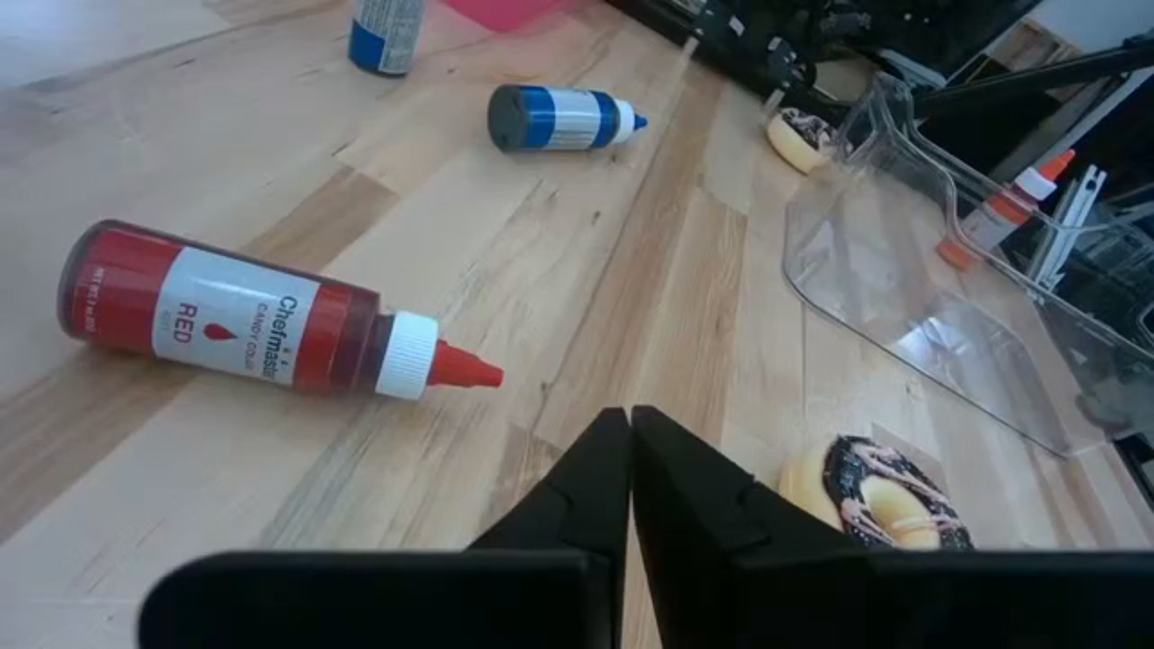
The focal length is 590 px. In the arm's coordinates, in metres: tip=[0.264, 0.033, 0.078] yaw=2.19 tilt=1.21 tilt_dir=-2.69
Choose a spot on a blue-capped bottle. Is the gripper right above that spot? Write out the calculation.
Blue-capped bottle: at (543, 118)
Going straight down, the gripper lands at: (488, 612)
Gap right in the picture ≈ -0.011 m, ignoring height (the point only appears right of the landing spot because of the viewpoint)
Gap up in the picture ≈ 0.248 m
Picture right, in the arm's axes = (cos(yaw), sin(yaw)) = (cos(2.19), sin(2.19)) = (-0.580, 0.814)
Picture up, in the arm's axes = (-sin(yaw), cos(yaw)) = (-0.814, -0.580)
Move = gap right × picture right + gap up × picture up = -0.011 × (-0.580, 0.814) + 0.248 × (-0.814, -0.580) = (-0.195, -0.153) m
Target = tip + move = (0.264, 0.033) + (-0.195, -0.153) = (0.069, -0.120) m
Length of the move = √((-0.195)² + (-0.153)²) = 0.248 m
Lined up (within 0.02 m)? 0.248 ≥ 0.02, so no
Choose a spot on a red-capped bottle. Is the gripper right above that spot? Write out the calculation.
Red-capped bottle: at (170, 298)
Going straight down, the gripper lands at: (488, 612)
Gap right in the picture ≈ -0.105 m
Gap up in the picture ≈ 0.052 m
Picture right, in the arm's axes = (cos(yaw), sin(yaw)) = (cos(2.19), sin(2.19)) = (-0.580, 0.814)
Picture up, in the arm's axes = (-sin(yaw), cos(yaw)) = (-0.814, -0.580)
Move = gap right × picture right + gap up × picture up = -0.105 × (-0.580, 0.814) + 0.052 × (-0.814, -0.580) = (0.019, -0.116) m
Target = tip + move = (0.264, 0.033) + (0.019, -0.116) = (0.283, -0.083) m
Length of the move = √(0.019² + (-0.116)²) = 0.118 m
Lined up (within 0.02 m)? 0.118 ≥ 0.02, so no
